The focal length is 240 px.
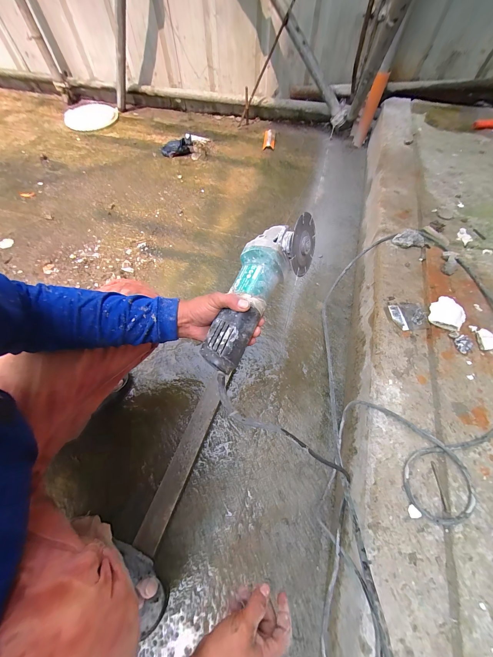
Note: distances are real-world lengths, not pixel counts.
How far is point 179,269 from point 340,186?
2.707 feet

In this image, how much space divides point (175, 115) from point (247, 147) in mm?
521

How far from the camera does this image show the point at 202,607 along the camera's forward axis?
47.1 centimetres

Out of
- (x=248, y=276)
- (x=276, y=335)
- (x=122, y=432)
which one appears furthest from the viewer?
(x=276, y=335)

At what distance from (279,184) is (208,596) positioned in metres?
1.337

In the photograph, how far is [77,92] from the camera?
1.386 m

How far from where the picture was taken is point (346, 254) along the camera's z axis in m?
0.930

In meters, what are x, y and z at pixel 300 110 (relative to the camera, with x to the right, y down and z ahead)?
(0.279, -1.126, 1.254)

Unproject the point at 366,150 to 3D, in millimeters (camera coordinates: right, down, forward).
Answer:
(572, -850, 1157)

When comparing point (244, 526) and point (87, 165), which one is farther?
point (87, 165)

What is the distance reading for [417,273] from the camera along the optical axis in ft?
2.098

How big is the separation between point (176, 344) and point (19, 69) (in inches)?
77.75

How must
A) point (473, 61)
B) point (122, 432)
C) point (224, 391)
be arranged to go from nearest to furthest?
point (224, 391)
point (122, 432)
point (473, 61)

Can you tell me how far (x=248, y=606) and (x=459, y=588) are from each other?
0.314 meters

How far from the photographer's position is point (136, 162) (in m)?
1.200

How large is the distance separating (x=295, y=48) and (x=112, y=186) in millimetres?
989

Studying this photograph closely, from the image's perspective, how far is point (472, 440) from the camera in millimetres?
444

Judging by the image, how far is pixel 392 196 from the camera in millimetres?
775

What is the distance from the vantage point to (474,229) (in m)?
0.703

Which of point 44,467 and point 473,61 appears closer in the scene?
point 44,467

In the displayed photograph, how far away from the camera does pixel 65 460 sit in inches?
23.24

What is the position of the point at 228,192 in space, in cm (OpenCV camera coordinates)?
(-8.3, -61.7, 109.9)
